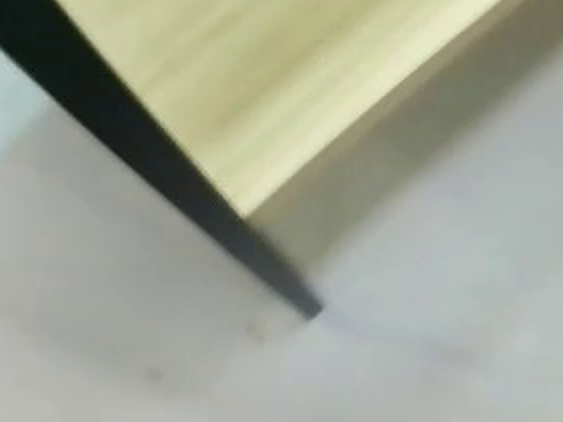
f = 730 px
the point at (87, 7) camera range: 249 mm
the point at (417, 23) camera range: 223 mm
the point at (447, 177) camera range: 377 mm
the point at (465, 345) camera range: 352 mm
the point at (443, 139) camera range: 383 mm
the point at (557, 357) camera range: 342 mm
